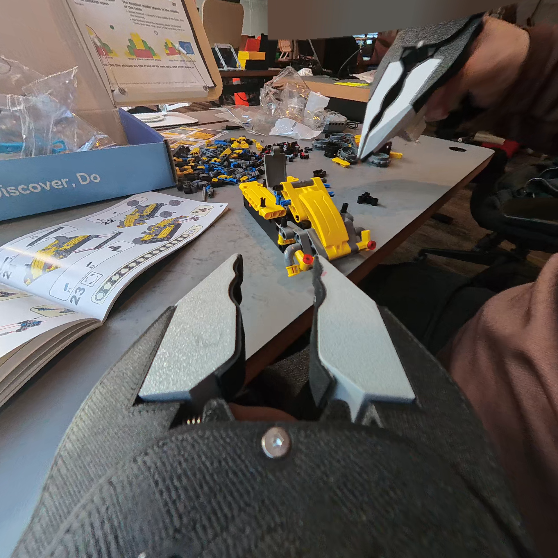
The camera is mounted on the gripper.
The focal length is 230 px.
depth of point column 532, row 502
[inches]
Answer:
The depth is 4.7 inches.
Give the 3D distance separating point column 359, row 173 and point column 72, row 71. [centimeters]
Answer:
Straight line: 38.3 centimeters.
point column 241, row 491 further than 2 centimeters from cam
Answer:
yes
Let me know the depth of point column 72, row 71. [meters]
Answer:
The camera is 0.241 meters from point column 72, row 71.
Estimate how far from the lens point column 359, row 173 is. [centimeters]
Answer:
39.6 centimeters, roughly.
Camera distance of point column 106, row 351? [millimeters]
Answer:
Roughly 146 millimeters.
